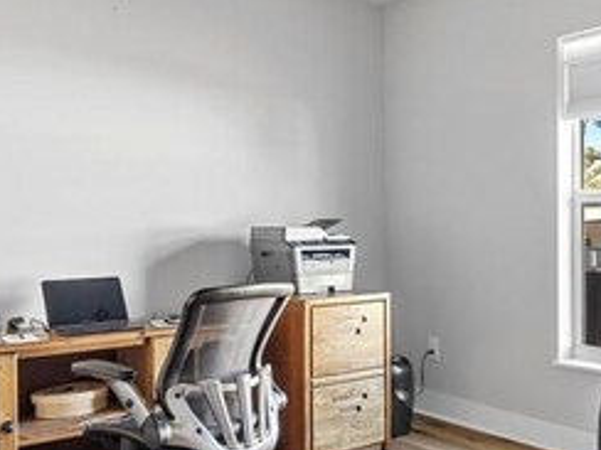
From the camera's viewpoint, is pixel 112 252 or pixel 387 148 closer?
pixel 112 252

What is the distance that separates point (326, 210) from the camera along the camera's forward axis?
423 centimetres

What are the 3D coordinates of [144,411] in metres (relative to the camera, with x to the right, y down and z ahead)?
(-0.48, 0.59, 2.38)

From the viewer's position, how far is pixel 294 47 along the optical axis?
410 cm

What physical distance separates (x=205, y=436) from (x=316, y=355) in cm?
111

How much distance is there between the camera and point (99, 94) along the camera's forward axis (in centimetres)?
348

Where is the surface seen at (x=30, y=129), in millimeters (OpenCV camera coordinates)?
(-1149, -415, 3309)

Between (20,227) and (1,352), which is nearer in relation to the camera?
(1,352)

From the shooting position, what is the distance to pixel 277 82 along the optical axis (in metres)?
4.03

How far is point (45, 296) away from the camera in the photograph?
3072 mm

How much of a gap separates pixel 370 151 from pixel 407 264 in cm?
71

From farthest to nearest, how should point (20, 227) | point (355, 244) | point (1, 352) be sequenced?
point (355, 244) → point (20, 227) → point (1, 352)

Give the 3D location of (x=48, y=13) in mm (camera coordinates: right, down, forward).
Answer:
(-1094, -932, 3361)

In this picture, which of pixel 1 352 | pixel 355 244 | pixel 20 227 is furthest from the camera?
pixel 355 244

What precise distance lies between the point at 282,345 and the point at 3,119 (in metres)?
1.55

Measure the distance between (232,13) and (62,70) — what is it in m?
0.95

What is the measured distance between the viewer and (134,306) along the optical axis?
3566mm

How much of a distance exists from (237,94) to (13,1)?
1.12 meters

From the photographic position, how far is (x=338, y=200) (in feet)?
14.0

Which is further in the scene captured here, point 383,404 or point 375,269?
point 375,269

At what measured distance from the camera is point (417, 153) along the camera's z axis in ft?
13.9

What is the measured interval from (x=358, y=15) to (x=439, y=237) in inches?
55.7

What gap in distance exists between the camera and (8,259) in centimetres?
324
